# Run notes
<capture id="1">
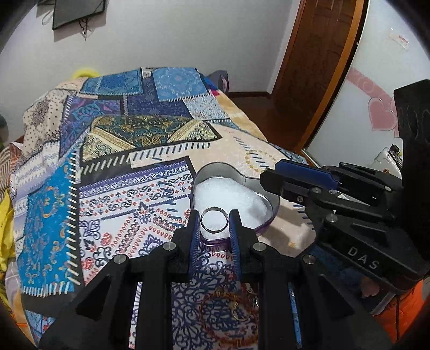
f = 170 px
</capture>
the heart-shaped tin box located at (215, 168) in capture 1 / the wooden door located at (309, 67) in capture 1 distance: 188.8 centimeters
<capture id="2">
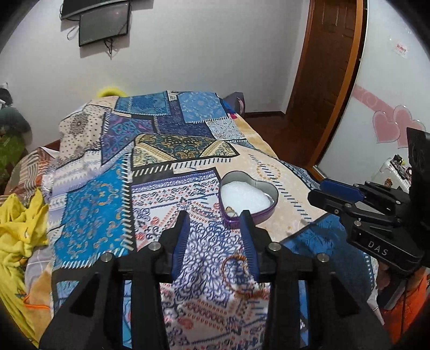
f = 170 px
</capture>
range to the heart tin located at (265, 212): 23.6 centimeters
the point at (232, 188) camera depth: 28.5 centimeters
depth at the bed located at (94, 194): 26.1 centimeters
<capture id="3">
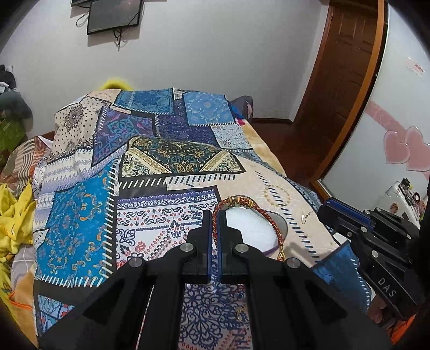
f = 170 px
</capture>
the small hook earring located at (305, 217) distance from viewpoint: 25.4 centimeters
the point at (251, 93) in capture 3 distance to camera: 156.0 centimeters
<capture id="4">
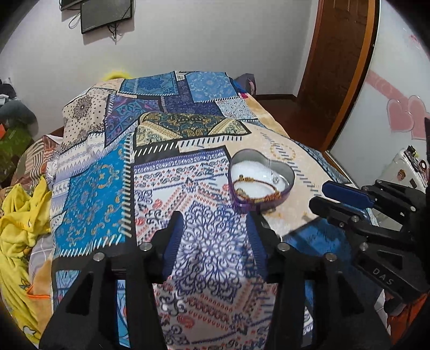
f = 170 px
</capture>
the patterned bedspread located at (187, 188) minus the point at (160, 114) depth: -9.4 centimeters
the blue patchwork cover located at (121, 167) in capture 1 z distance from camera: 20.3 centimeters
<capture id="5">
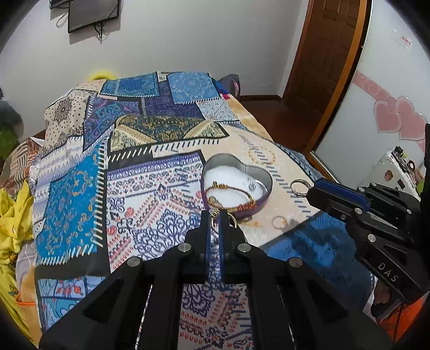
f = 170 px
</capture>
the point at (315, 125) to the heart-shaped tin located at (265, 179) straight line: 183.4 centimeters
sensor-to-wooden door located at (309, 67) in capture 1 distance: 130.4 centimeters
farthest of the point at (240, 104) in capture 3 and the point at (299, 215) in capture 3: The point at (240, 104) in capture 3
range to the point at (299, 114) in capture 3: 187.0 centimeters
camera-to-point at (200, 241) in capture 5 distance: 8.6 centimeters
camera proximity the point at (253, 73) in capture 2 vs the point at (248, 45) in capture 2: The point at (248, 45) in capture 2
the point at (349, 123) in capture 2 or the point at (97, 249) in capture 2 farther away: The point at (349, 123) in capture 2
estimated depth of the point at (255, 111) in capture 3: 176.0 centimeters
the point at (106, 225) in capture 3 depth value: 19.1 centimeters
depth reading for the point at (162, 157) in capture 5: 27.1 centimeters
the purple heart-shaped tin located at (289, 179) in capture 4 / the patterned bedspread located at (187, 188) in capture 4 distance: 15.1 centimeters
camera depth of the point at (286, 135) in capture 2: 179.0 centimeters
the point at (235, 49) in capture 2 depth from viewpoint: 124.6 centimeters
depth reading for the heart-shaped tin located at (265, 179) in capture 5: 22.6 centimeters
